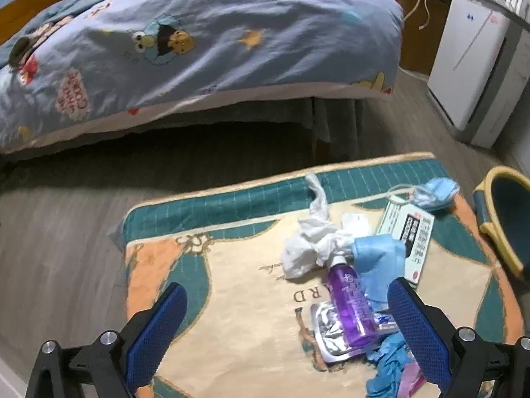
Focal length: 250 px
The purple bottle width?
I'd estimate 3.3 cm.
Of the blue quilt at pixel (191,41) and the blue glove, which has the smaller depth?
the blue glove
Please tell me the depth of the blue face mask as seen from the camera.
Its depth is about 31.2 cm.
